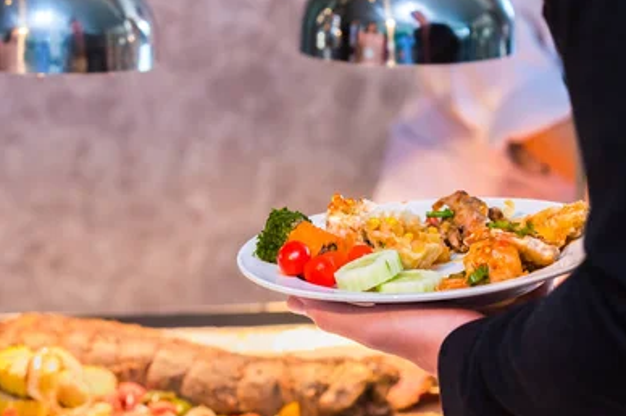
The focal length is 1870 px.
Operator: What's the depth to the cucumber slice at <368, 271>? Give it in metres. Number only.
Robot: 1.42
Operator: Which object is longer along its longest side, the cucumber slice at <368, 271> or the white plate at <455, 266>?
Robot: white plate
